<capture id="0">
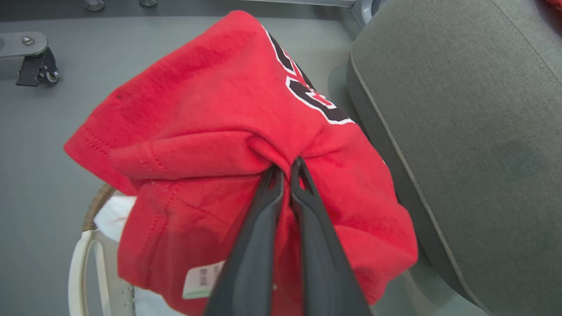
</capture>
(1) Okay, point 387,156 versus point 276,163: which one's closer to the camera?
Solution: point 276,163
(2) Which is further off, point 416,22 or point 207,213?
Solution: point 416,22
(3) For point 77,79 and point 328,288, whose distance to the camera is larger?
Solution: point 77,79
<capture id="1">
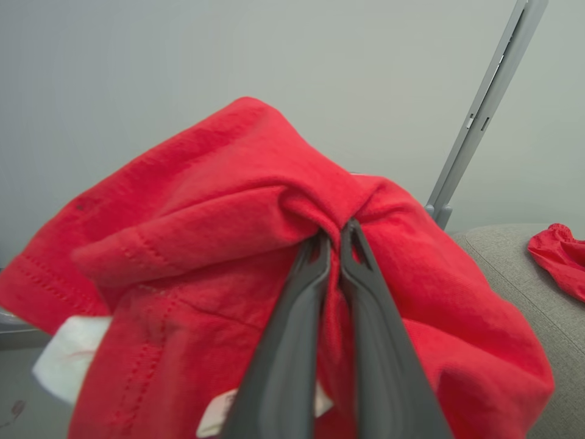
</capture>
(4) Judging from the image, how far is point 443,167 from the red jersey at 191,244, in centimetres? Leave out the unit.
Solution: 77.9
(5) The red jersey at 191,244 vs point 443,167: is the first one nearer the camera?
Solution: Yes
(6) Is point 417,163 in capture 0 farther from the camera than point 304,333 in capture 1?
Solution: Yes
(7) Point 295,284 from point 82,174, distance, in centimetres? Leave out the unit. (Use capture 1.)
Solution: 57.6
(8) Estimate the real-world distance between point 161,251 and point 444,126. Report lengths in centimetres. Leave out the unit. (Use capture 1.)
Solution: 72.4
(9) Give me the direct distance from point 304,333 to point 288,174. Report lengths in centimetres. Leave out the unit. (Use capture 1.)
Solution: 4.4
